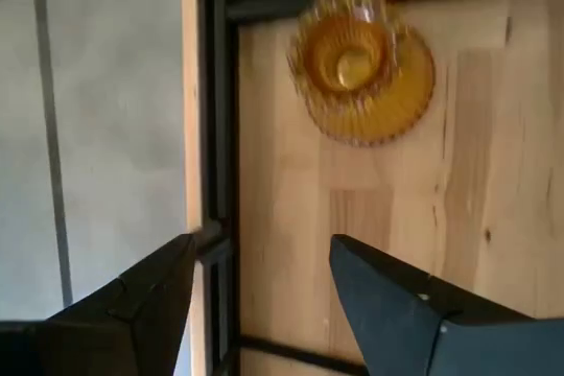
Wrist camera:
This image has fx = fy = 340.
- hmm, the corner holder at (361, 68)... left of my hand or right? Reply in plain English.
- Pretty sure it's right.
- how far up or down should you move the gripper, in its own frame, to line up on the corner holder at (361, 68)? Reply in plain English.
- Around 2.1 in up, I think.
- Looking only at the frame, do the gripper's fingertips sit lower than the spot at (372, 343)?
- No.
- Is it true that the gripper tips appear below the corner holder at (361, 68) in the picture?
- Yes.
